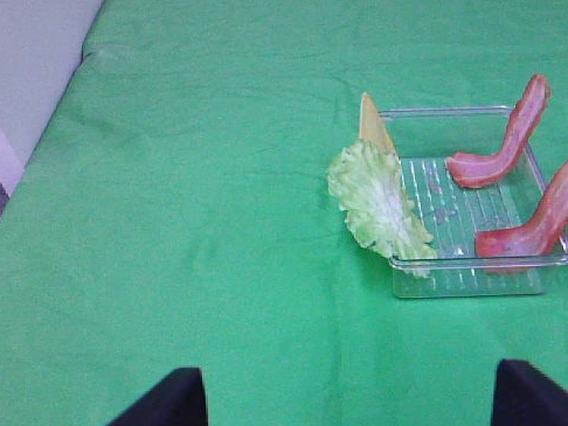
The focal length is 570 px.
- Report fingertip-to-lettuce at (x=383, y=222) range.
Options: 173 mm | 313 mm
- 313 mm
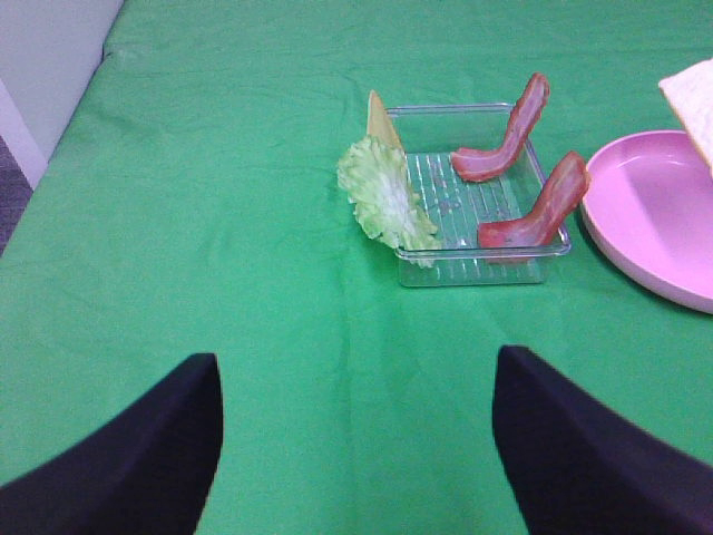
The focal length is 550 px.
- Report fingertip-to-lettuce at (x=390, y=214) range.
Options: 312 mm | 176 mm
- 312 mm
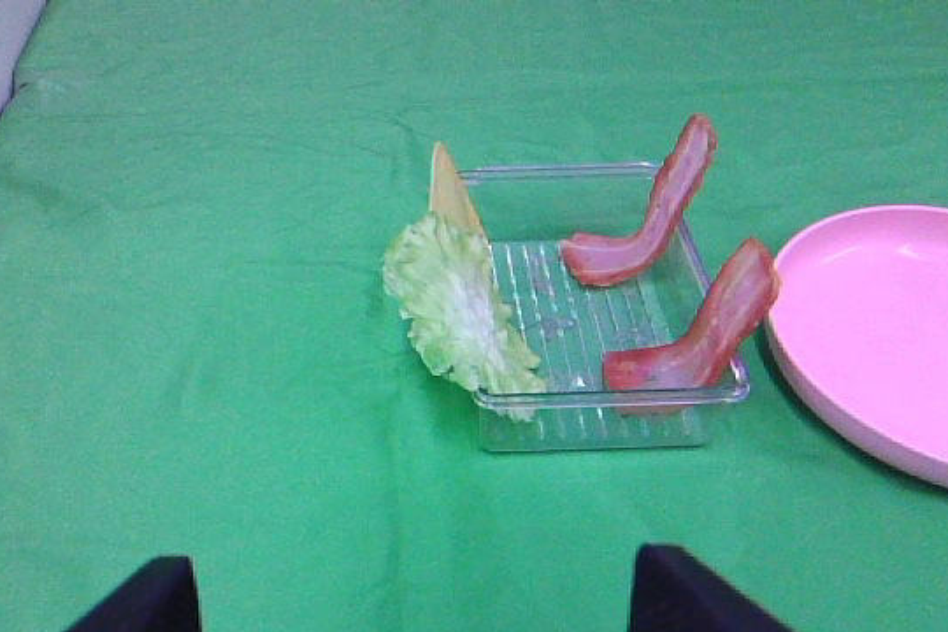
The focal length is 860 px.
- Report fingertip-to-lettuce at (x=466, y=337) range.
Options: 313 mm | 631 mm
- 313 mm
